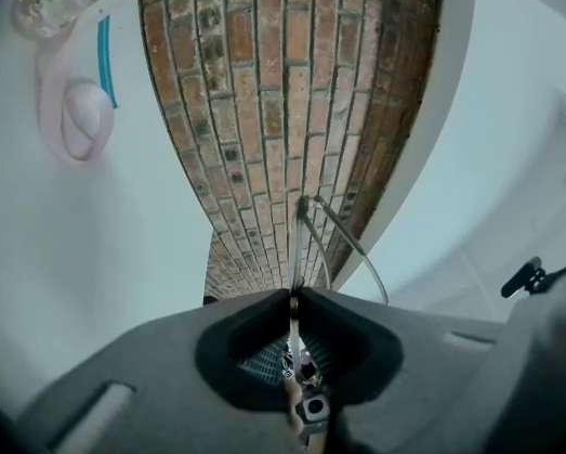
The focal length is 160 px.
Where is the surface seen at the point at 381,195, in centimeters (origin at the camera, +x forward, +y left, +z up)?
(64.8, -44.1, 13.6)

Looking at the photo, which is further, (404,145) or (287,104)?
(404,145)

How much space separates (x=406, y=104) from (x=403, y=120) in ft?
0.18

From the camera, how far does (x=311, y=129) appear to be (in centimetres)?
39.8

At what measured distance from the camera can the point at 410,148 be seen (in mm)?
404

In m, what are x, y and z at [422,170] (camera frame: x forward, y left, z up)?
(0.376, -0.420, 0.163)

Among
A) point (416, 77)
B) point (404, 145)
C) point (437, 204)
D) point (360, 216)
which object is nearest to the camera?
point (416, 77)

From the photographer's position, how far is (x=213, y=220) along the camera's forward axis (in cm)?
62.2

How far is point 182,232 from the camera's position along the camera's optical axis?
1.410 feet

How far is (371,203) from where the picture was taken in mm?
709

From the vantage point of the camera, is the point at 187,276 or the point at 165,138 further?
the point at 187,276

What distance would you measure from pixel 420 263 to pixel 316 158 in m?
1.37

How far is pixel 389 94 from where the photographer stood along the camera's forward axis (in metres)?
0.32

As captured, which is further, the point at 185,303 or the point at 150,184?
the point at 185,303

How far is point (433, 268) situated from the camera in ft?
4.02

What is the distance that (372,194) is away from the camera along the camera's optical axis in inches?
25.85

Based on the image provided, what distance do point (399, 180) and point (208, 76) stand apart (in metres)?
0.67

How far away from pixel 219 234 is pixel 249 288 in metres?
0.74

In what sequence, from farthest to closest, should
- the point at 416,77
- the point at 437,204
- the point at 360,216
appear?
the point at 360,216 → the point at 437,204 → the point at 416,77

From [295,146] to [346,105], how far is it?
0.18m

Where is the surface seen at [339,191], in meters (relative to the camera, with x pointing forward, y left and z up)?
(0.610, -0.222, 0.140)

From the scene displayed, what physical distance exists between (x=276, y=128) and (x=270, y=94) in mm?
88

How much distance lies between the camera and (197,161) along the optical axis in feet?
1.38
